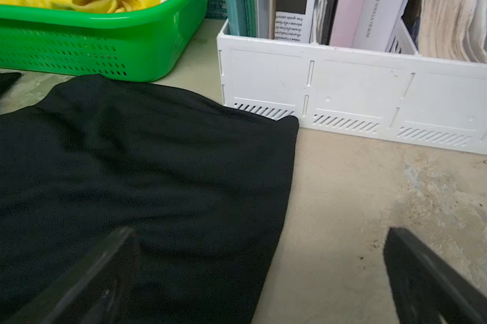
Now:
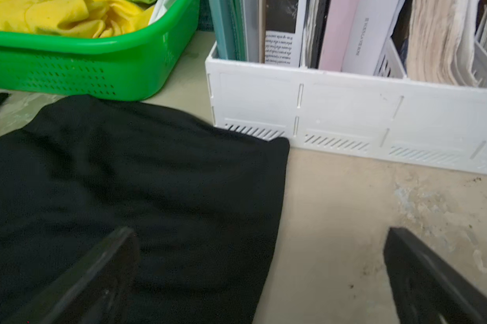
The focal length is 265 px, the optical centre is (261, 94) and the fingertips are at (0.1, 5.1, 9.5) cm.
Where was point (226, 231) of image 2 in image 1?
[235, 204]
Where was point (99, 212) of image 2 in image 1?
[110, 182]
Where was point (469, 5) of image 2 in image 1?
out of view
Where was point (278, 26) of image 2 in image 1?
[288, 6]
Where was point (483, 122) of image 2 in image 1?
out of view
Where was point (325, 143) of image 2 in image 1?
[334, 124]
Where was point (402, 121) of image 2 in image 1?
[412, 99]
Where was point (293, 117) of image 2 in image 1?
[302, 95]
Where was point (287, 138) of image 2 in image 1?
[296, 117]
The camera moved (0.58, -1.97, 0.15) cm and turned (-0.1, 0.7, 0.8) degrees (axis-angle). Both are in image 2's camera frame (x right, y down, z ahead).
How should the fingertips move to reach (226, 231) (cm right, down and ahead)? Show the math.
In image 1: (235, 204)
Lens distortion: small
Corrected for the turn = (235, 204) rotated by (0.1, -0.7, -0.8) degrees = (233, 204)
Shift in y = 204 - 231 = -27 px
Pixels from centre = 204 - 94 = 110 px
Depth = (focal length × move down - pixels from centre × move ahead) / shift = (265 × (-1.97) - 110 × 0.15) / (-27) = (-522.05 - 16.5) / (-27) = -538.55 / (-27) = 19.9 cm
Right of the camera ≈ -2.6 cm
Down from the camera ≈ 9.6 cm
Offset = (right, down, depth) - fingertips = (-2.6, 9.6, 19.9) - (0.1, 5.1, 9.5) = (-2.7, 4.5, 10.4) cm
If I closed now, would that point be between the fingertips? no
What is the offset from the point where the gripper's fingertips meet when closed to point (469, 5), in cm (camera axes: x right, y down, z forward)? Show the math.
In image 1: out of view, so can't triangulate
Depth ≈ 20.5 cm
Right of the camera ≈ 16.2 cm
Down from the camera ≈ -6.5 cm
Offset = (right, down, depth) - fingertips = (16.2, -6.5, 20.5) - (0.1, 5.1, 9.5) = (16.1, -11.6, 11.0) cm
If I closed now, would that point be between the fingertips? no
